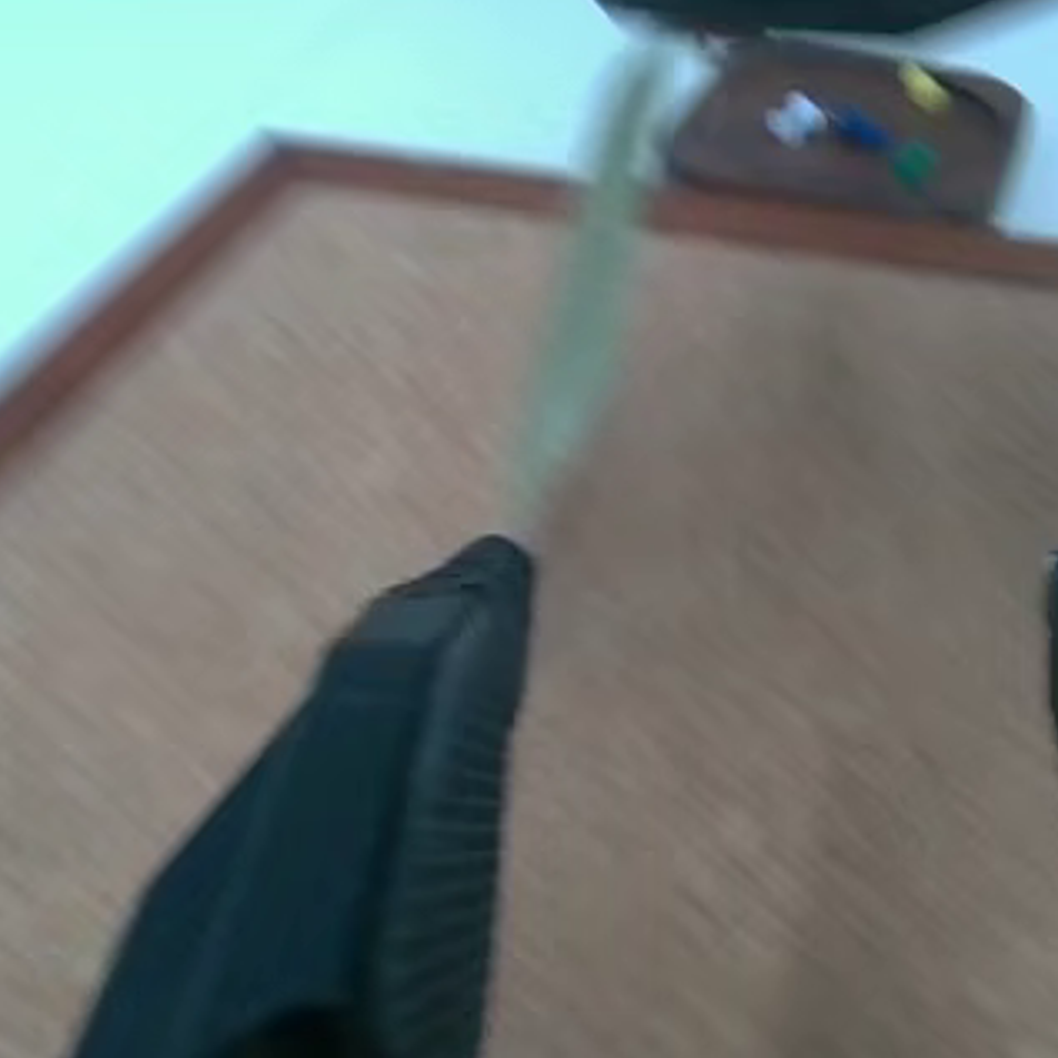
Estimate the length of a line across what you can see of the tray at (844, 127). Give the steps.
Physical size ≈ 8.5 cm
Edge pixels: (692, 105), (1012, 153)
Size in pixels = sqrt((1012 - 692)^2 + (153 - 105)^2) = 324 px
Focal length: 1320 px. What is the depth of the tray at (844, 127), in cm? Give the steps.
Depth = focal length * physical size / size in pixels = 1320 * 8.5 / 324 = 34.6 cm
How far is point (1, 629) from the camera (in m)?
0.202
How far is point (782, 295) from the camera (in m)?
0.281
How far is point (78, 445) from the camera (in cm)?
23.7
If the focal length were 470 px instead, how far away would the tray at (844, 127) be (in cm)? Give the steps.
Depth = focal length * physical size / size in pixels = 470 * 8.5 / 324 = 12.3 cm
